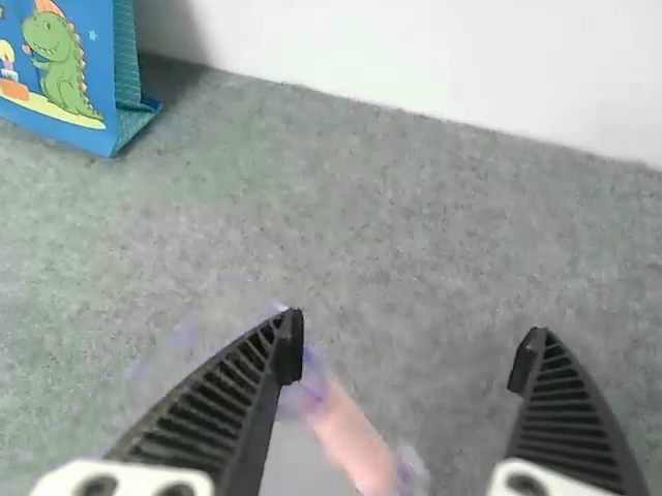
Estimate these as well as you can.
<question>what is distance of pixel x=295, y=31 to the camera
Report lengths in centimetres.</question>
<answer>about 43.8 centimetres</answer>
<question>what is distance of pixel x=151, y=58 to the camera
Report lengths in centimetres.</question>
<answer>about 56.6 centimetres</answer>
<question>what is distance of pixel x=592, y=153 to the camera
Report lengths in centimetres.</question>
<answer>about 39.6 centimetres</answer>
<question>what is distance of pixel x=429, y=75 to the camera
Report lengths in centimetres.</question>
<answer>about 41.3 centimetres</answer>
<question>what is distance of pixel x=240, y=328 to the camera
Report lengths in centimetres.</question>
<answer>about 37.1 centimetres</answer>
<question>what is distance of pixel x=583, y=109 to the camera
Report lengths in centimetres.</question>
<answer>about 38.2 centimetres</answer>
